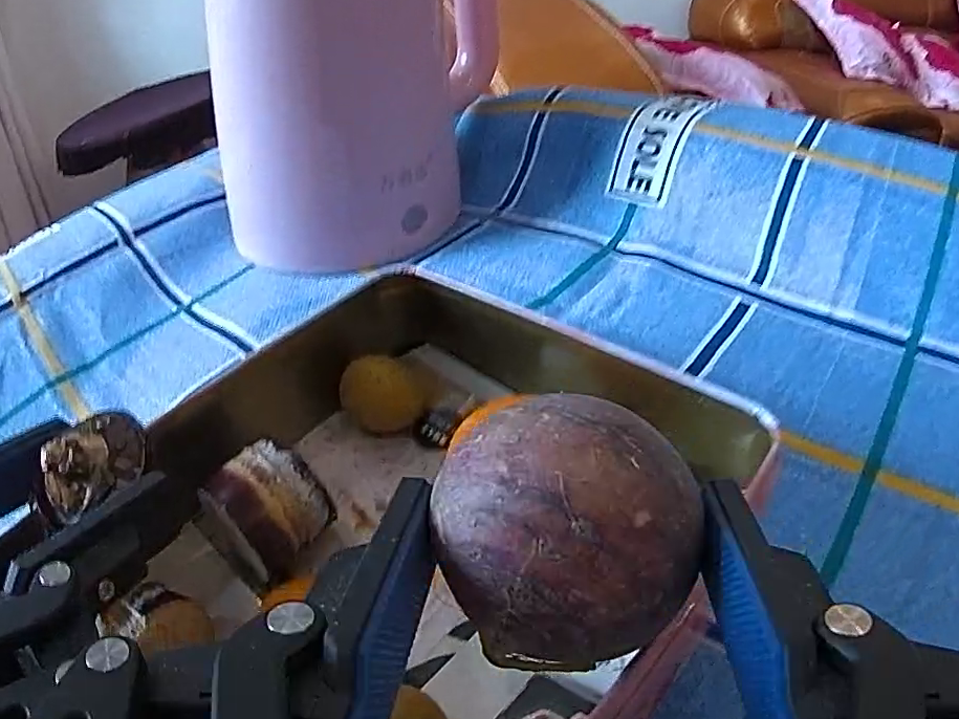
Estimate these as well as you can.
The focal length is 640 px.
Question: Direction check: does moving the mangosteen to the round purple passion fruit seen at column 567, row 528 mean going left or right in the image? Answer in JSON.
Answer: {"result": "right"}

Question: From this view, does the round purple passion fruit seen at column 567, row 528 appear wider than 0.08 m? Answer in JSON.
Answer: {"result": false}

